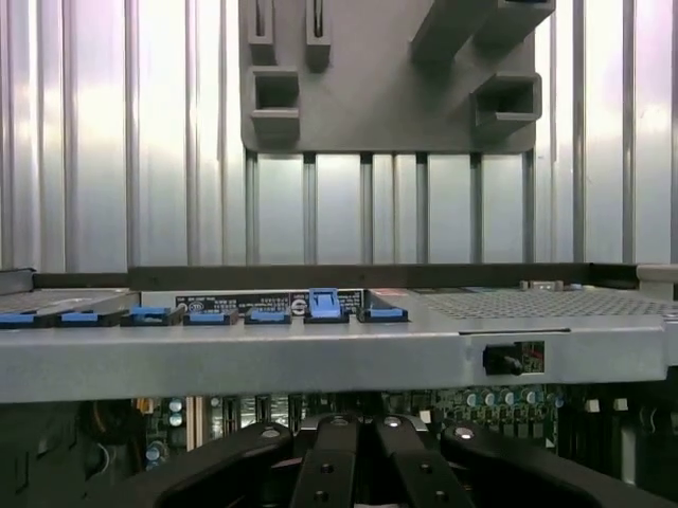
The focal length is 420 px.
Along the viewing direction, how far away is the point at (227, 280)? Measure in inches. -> The depth is 10.6 in.
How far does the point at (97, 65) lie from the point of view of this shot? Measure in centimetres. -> The depth is 27.5 cm.
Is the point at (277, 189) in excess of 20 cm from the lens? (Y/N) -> Y.
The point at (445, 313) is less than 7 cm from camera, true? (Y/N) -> N.
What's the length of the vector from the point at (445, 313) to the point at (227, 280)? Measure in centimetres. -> Roughly 15.4 cm.
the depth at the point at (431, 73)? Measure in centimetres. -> 29.2 cm, roughly.
